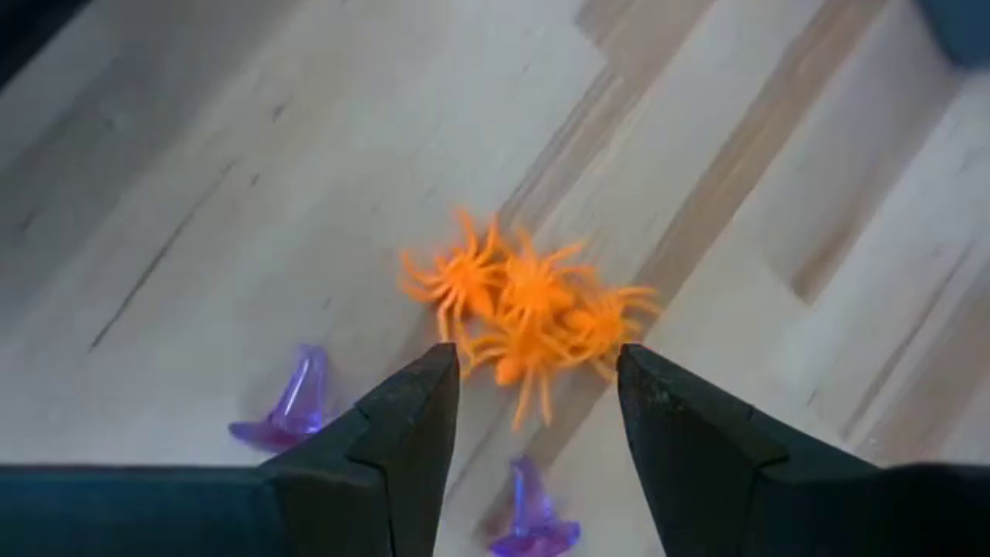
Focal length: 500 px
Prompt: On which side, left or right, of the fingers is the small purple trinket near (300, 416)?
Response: Left for the small purple trinket near (300, 416).

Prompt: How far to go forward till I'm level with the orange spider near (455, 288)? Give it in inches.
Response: Approx. 0.5 inches.

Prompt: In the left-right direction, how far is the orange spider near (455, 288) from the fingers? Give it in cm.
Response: Probably 2.0 centimeters to the left.

